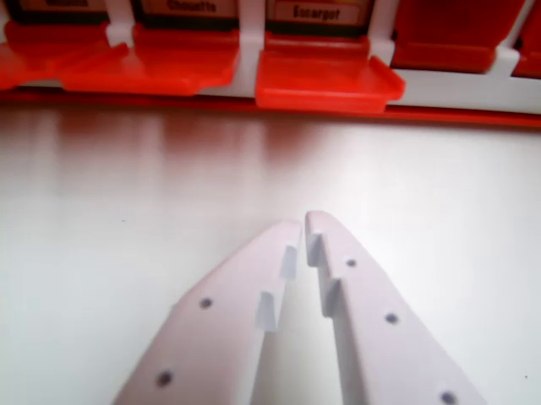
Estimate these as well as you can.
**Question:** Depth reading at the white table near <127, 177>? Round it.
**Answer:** Approx. 4 in.

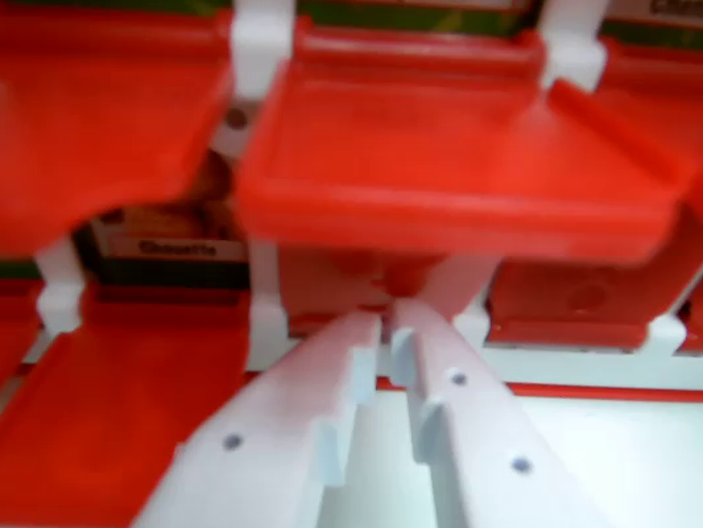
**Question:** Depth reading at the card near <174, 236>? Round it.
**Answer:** Approx. 3 in.

